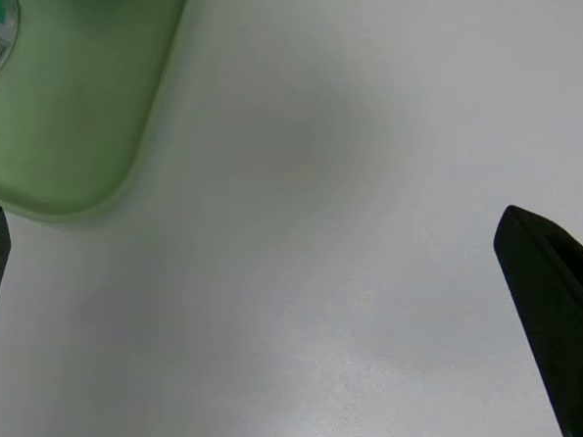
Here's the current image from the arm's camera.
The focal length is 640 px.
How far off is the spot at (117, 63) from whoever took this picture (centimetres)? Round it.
approximately 24 centimetres

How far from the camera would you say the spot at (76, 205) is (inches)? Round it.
approximately 10 inches

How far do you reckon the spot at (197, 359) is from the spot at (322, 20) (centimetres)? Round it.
approximately 14 centimetres

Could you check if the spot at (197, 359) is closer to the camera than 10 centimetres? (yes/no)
no

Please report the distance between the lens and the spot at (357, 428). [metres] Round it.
approximately 0.25 metres

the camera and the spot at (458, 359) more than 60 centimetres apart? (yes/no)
no

